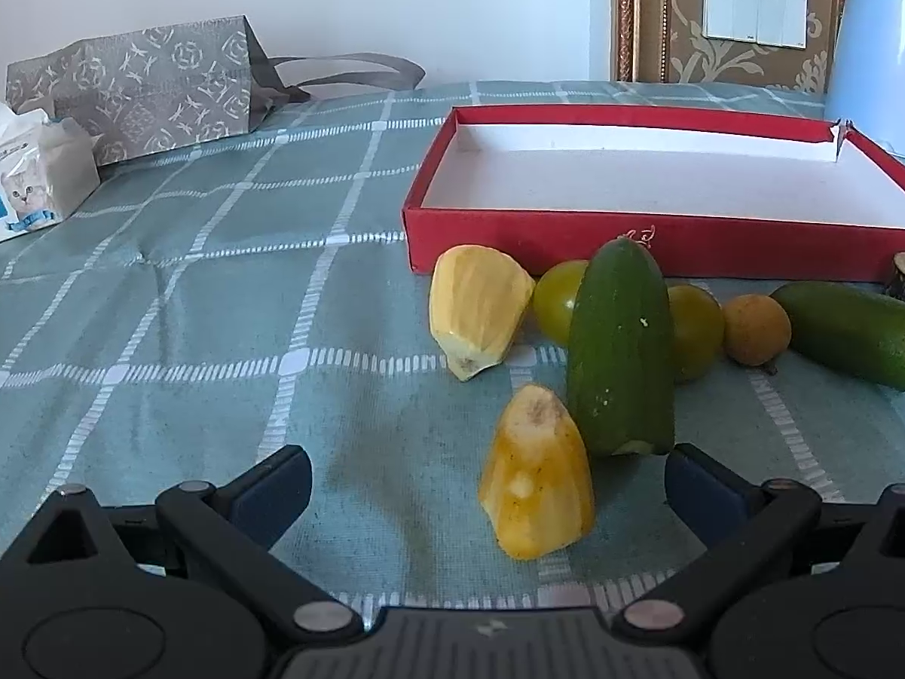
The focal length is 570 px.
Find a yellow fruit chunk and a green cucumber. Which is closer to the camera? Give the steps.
Yellow fruit chunk: at (535, 485), depth ≈ 12.9 cm
Green cucumber: at (619, 342), depth ≈ 16.1 cm
Comparison: 12.9 < 16.1
Answer: yellow fruit chunk
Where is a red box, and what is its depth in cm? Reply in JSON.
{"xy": [723, 193], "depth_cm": 33.6}
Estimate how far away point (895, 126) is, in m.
0.437
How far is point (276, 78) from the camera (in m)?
0.562
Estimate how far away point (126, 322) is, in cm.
24.4
